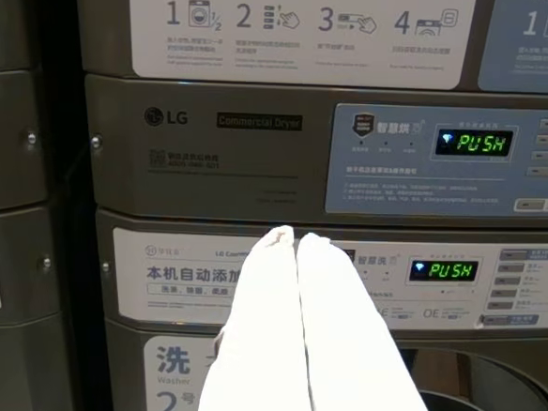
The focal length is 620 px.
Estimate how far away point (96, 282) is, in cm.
73.5
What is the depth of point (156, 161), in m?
0.573
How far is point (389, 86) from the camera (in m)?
0.536
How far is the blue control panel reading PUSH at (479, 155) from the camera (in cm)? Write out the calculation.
Actual span: about 10.2 cm
Edges: (478, 216), (481, 109)
Span in the image = sqrt((481 - 478)^2 + (216 - 109)^2) = 107 px
Depth = focal length * actual span / span in the image = 620 * 10.2 / 107 = 59.1 cm
